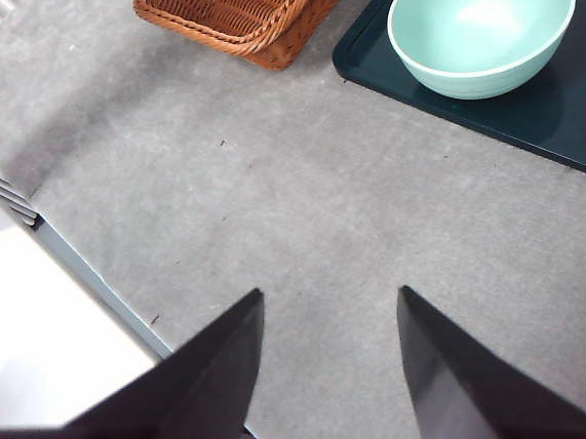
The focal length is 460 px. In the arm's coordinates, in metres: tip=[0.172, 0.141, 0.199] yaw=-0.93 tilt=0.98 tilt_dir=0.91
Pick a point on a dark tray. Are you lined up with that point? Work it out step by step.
Dark tray: pixel (579, 115)
Where the gripper would land if it went straight down: (441, 398)
Error right in the image ≈ 0.113 m
Error up in the image ≈ 0.169 m
Image right, in the arm's axes = (cos(yaw), sin(yaw)) = (cos(-0.93), sin(-0.93)) = (0.598, -0.802)
Image up, in the arm's axes = (-sin(yaw), cos(yaw)) = (0.802, 0.598)
Move = error right × image right + error up × image up = 0.113 × (0.598, -0.802) + 0.169 × (0.802, 0.598) = (0.203, 0.010) m
Target = tip + move = (0.172, 0.141) + (0.203, 0.010) = (0.375, 0.151) m
Distance to move = √(0.203² + 0.010²) = 0.203 m
Lined up (within 0.02 m)? 0.203 ≥ 0.02, so no
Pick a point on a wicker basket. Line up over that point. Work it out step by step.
Wicker basket: pixel (236, 0)
Where the gripper would land if it went straight down: (441, 398)
Error right in the image ≈ -0.161 m
Error up in the image ≈ 0.391 m
Image right, in the arm's axes = (cos(yaw), sin(yaw)) = (cos(-0.93), sin(-0.93)) = (0.598, -0.802)
Image up, in the arm's axes = (-sin(yaw), cos(yaw)) = (0.802, 0.598)
Move = error right × image right + error up × image up = -0.161 × (0.598, -0.802) + 0.391 × (0.802, 0.598) = (0.217, 0.363) m
Target = tip + move = (0.172, 0.141) + (0.217, 0.363) = (0.389, 0.504) m
Distance to move = √(0.217² + 0.363²) = 0.423 m
Lined up before moving (within 0.02 m)? 0.423 ≥ 0.02, so no
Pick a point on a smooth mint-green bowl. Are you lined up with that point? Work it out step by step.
Smooth mint-green bowl: pixel (478, 21)
Where the gripper would land if it went straight down: (441, 398)
Error right in the image ≈ 0.066 m
Error up in the image ≈ 0.269 m
Image right, in the arm's axes = (cos(yaw), sin(yaw)) = (cos(-0.93), sin(-0.93)) = (0.598, -0.802)
Image up, in the arm's axes = (-sin(yaw), cos(yaw)) = (0.802, 0.598)
Move = error right × image right + error up × image up = 0.066 × (0.598, -0.802) + 0.269 × (0.802, 0.598) = (0.255, 0.108) m
Target = tip + move = (0.172, 0.141) + (0.255, 0.108) = (0.427, 0.249) m
Distance to move = √(0.255² + 0.108²) = 0.277 m
Lined up (within 0.02 m)? 0.277 ≥ 0.02, so no
